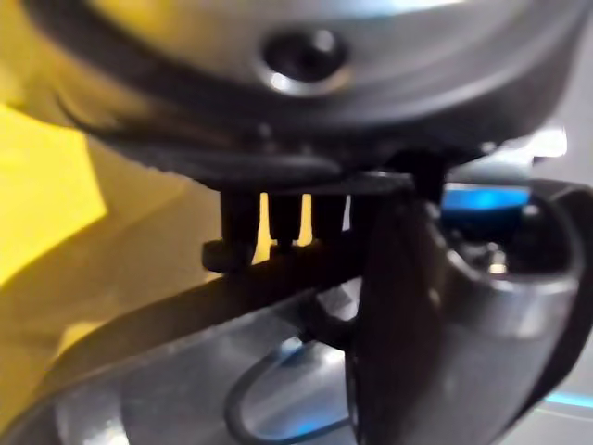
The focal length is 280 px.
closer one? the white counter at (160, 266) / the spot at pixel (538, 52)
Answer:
Not in the image.
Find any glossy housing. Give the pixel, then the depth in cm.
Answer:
(186, 372), 8.1 cm
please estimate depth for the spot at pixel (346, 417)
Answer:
11.0 cm.
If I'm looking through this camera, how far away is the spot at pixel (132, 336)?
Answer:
7.8 cm.
